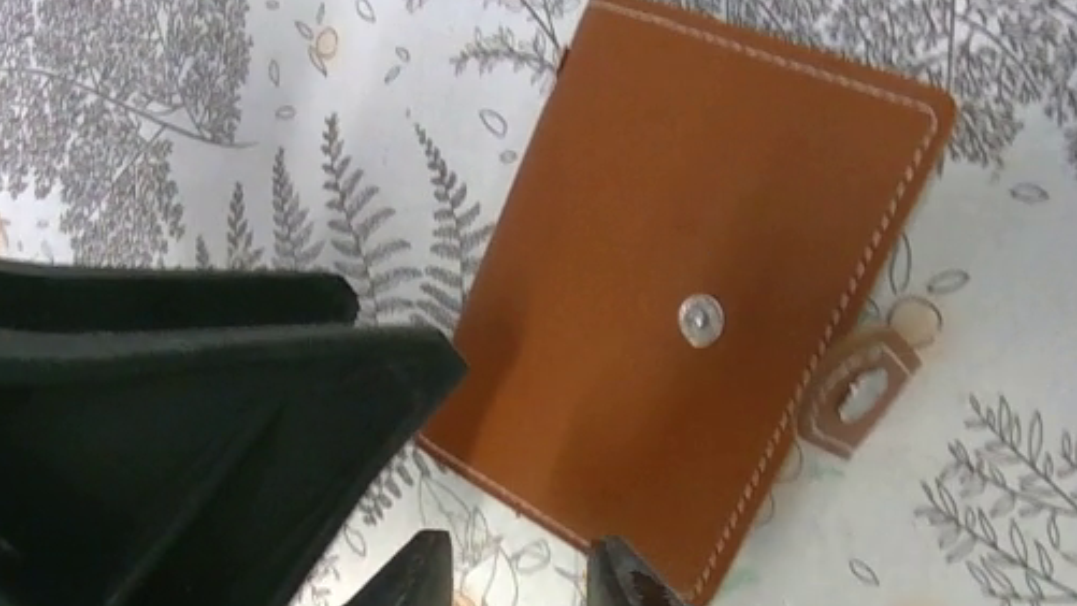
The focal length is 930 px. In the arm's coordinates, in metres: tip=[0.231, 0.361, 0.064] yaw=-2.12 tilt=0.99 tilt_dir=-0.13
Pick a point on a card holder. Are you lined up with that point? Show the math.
Card holder: at (731, 153)
Going straight down, the gripper lands at: (660, 527)
Offset right in the image ≈ 0.022 m
Offset up in the image ≈ 0.072 m
Image right, in the arm's axes = (cos(yaw), sin(yaw)) = (cos(-2.12), sin(-2.12)) = (-0.522, -0.853)
Image up, in the arm's axes = (-sin(yaw), cos(yaw)) = (0.853, -0.522)
Move = offset right × image right + offset up × image up = 0.022 × (-0.522, -0.853) + 0.072 × (0.853, -0.522) = (0.050, -0.056) m
Goal = tip + move = (0.231, 0.361) + (0.050, -0.056) = (0.281, 0.305) m
Distance to move = √(0.050² + (-0.056)²) = 0.075 m
Lined up (within 0.02 m)? 0.075 ≥ 0.02, so no
